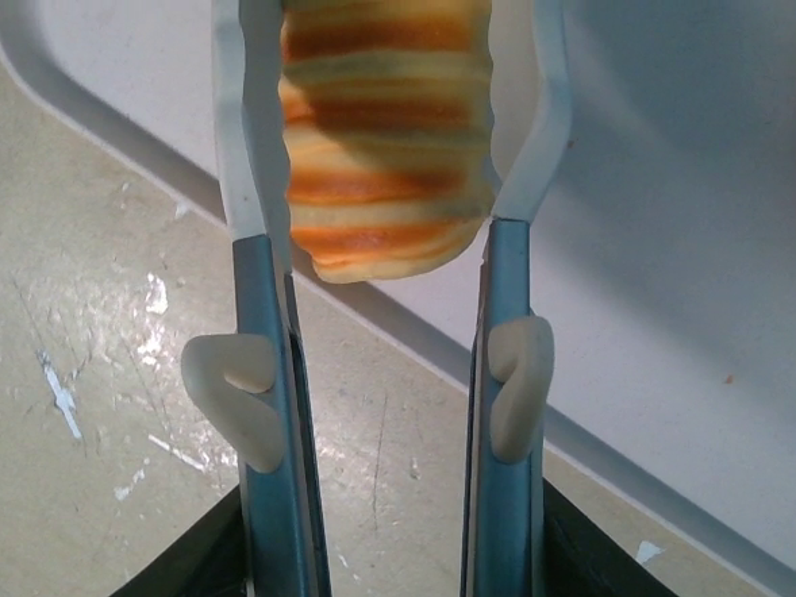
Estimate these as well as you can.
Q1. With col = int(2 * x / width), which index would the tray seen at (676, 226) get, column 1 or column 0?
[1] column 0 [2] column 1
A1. [2]

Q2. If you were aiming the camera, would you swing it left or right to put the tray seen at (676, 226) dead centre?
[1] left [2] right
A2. [2]

